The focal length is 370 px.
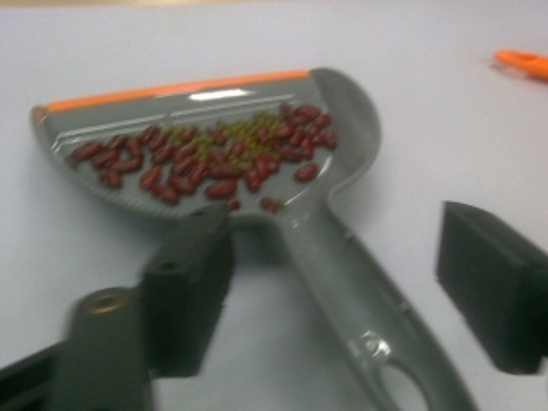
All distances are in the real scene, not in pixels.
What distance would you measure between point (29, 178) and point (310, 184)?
142 millimetres

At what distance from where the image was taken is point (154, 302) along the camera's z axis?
69 mm

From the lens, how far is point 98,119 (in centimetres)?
22.2

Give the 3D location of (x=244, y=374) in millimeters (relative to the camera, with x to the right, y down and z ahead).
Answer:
(-11, 63, 140)

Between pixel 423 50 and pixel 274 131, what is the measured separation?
0.22 metres

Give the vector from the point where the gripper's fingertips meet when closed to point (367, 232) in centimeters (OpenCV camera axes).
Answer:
(3.1, 0.6, 7.9)

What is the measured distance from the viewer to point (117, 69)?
0.892 ft

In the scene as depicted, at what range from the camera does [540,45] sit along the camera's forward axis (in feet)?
1.30

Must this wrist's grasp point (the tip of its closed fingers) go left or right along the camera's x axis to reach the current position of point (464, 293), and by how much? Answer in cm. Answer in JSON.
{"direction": "right", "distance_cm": 2.7}

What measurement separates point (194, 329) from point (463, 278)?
2.43 inches

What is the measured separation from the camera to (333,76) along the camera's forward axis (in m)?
0.26

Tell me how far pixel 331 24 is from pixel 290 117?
0.618ft

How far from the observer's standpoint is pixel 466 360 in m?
0.15

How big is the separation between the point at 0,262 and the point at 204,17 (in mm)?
269

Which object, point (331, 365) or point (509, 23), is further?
point (509, 23)

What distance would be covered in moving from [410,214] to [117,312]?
0.17 metres

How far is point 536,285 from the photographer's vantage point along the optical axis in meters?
0.06

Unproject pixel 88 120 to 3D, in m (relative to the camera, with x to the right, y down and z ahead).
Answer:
(-0.106, -0.049, 0.220)

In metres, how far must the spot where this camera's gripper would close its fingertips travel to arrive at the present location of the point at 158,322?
0.06

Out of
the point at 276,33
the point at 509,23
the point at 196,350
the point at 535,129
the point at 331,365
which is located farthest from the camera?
the point at 509,23

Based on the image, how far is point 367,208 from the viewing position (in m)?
0.20

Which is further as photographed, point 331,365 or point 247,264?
point 247,264

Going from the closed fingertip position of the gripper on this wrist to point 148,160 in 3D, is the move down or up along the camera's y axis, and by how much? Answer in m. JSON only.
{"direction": "up", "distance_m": 0.032}

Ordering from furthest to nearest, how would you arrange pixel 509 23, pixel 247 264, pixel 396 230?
pixel 509 23 → pixel 396 230 → pixel 247 264

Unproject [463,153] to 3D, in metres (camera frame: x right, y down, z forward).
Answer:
(0.130, -0.036, 0.246)

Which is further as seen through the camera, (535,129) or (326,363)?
(535,129)

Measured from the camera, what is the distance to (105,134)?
21.7 centimetres
